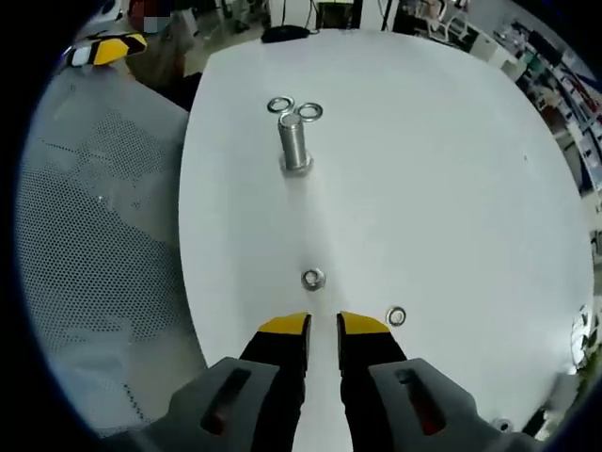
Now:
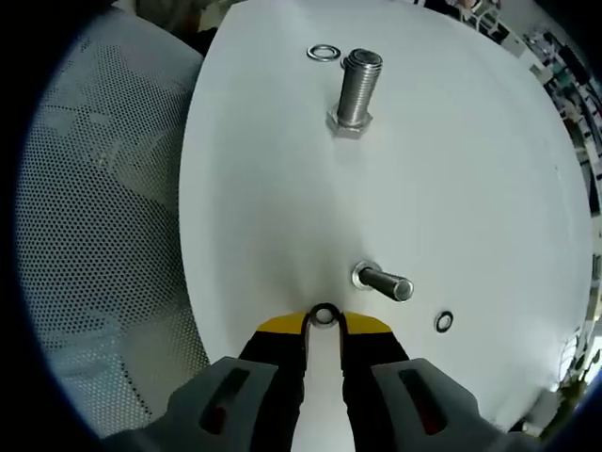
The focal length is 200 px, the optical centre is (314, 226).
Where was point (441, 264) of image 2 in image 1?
[384, 266]
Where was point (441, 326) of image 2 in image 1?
[394, 320]
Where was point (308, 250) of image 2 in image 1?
[271, 263]
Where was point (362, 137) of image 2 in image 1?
[309, 174]
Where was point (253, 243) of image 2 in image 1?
[232, 261]
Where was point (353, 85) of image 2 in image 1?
[288, 140]
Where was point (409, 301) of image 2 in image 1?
[357, 299]
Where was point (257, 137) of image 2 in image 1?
[232, 183]
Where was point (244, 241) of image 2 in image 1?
[226, 260]
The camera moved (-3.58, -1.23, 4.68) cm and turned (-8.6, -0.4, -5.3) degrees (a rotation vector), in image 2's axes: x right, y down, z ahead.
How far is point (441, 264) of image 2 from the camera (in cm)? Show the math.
Match in image 1: (384, 266)
Lens distortion: too large to triangulate
Estimated depth ≈ 13.0 cm
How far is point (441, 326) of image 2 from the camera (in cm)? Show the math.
Match in image 1: (394, 320)
Lens distortion: too large to triangulate
Estimated depth ≈ 12.4 cm
